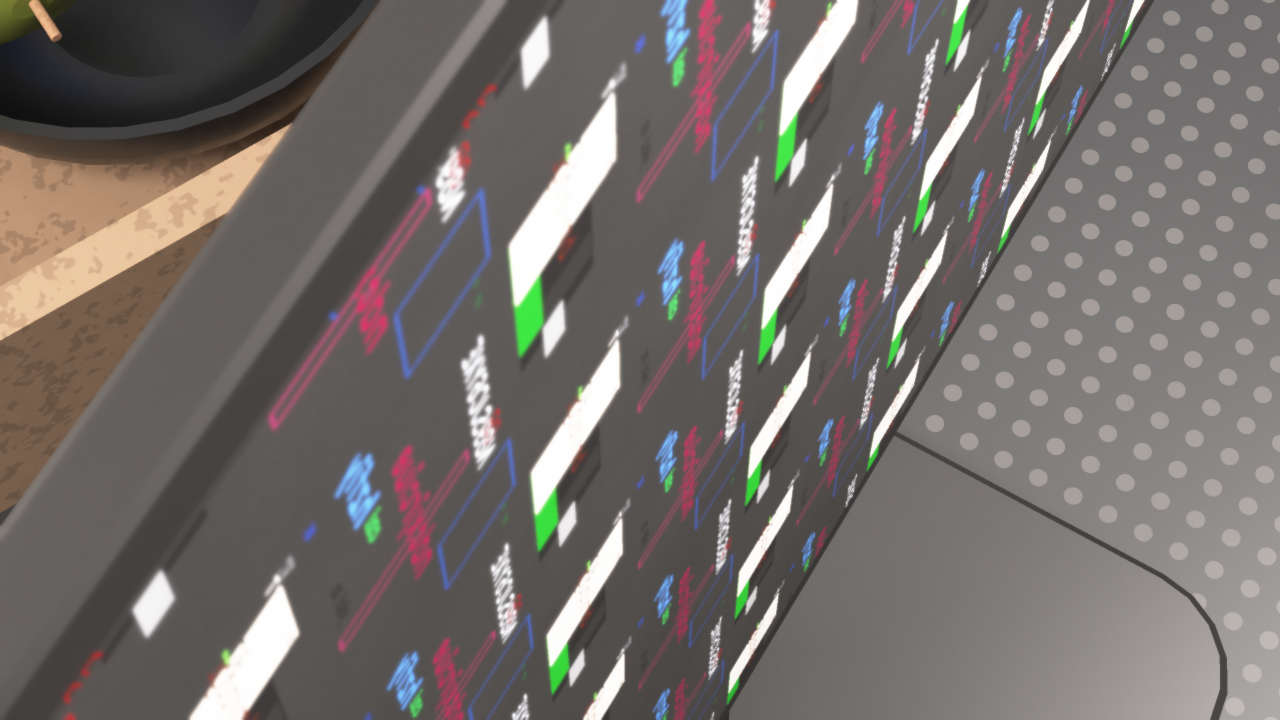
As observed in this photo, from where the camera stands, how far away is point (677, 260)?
30.4 centimetres

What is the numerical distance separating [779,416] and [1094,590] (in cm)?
24.2

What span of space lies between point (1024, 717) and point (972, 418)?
7.6cm

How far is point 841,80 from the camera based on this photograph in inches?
13.25

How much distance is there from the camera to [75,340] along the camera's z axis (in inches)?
24.06

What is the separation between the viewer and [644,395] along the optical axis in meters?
0.323

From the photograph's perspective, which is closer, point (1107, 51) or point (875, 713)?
point (1107, 51)

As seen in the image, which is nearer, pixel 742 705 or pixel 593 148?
pixel 593 148

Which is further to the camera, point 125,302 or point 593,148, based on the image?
point 125,302

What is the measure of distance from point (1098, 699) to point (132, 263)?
228mm

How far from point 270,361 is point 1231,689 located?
0.469 meters

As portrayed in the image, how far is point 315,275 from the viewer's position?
20.4 centimetres

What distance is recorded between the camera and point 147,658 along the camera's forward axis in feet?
0.689

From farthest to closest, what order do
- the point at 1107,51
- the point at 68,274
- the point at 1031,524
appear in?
the point at 1031,524 > the point at 68,274 > the point at 1107,51

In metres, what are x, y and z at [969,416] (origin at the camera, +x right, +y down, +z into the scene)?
(0.076, 0.013, 0.666)

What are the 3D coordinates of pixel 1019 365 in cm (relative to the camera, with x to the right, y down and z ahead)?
(8.8, 0.1, 67.2)

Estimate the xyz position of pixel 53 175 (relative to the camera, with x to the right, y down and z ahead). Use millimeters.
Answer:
(-140, -44, 688)

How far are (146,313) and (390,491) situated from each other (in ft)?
1.255

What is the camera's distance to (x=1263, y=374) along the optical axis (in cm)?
67.1

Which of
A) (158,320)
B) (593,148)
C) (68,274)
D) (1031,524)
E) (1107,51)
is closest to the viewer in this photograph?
(158,320)

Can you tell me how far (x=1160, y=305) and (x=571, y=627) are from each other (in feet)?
1.167

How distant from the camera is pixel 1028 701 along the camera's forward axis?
629mm

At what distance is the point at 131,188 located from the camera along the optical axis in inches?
27.05
